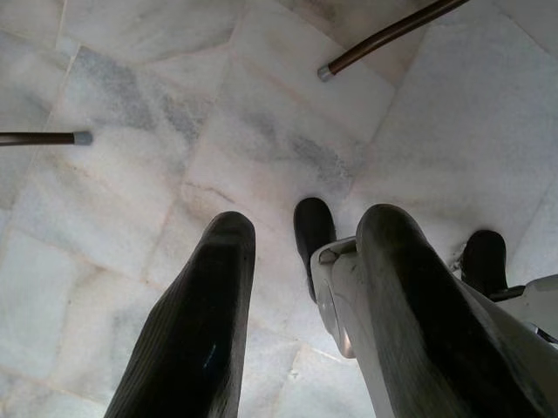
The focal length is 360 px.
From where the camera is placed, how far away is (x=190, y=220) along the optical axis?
2.164ft

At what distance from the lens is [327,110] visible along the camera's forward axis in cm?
64.4

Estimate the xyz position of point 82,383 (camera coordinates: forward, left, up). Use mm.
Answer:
(683, 381, -337)

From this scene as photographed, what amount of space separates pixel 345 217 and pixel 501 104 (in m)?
0.347

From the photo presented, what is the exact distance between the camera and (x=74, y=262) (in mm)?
671

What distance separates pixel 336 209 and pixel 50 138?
512 mm

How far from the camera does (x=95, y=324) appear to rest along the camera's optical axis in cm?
67.6

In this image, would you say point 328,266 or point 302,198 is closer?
point 328,266

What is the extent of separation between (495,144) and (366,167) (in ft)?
0.777

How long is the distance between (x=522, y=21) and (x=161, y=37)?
2.132 feet

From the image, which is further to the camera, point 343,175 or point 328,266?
point 343,175

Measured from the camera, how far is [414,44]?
63.5 cm

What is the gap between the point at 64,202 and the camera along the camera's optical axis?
2.188ft

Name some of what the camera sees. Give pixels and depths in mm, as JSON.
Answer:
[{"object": "pale tiled floor", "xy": [173, 131], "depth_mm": 654}]

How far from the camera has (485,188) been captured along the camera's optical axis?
2.121 feet

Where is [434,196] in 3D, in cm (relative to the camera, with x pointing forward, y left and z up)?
(64.9, -27.8, 2.1)

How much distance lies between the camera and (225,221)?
92 mm
